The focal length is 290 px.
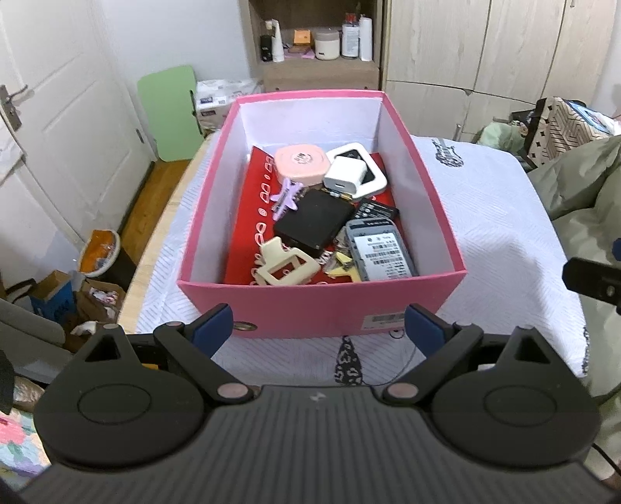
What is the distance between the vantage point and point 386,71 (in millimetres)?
929

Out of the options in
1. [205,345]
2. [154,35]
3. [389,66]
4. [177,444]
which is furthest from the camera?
[154,35]

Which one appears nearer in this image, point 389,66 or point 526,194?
point 526,194

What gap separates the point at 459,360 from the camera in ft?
0.228

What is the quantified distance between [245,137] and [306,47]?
2.882 ft

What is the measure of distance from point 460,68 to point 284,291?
1.130 m

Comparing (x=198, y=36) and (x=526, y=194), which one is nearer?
(x=526, y=194)

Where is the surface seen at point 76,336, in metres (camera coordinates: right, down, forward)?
(-0.881, 0.357, 0.745)

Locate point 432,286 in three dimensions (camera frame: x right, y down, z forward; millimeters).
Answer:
(82, 33, 190)

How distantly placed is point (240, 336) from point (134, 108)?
168.9 cm

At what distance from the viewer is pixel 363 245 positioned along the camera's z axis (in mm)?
295

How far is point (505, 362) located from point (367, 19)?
116.7 cm

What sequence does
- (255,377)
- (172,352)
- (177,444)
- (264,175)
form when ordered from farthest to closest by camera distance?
1. (264,175)
2. (255,377)
3. (172,352)
4. (177,444)

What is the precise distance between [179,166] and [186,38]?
769 millimetres

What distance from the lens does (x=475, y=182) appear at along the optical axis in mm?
403

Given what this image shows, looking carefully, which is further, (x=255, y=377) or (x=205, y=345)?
(x=255, y=377)

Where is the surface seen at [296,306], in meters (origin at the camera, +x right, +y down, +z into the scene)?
(-0.013, 0.048, 0.202)

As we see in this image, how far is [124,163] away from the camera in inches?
51.32

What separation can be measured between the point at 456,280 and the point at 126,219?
5.274ft

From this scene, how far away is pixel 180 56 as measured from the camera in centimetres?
115.5

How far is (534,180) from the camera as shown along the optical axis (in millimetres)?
533

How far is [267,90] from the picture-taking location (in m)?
1.035

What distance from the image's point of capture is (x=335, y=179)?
13.61 inches
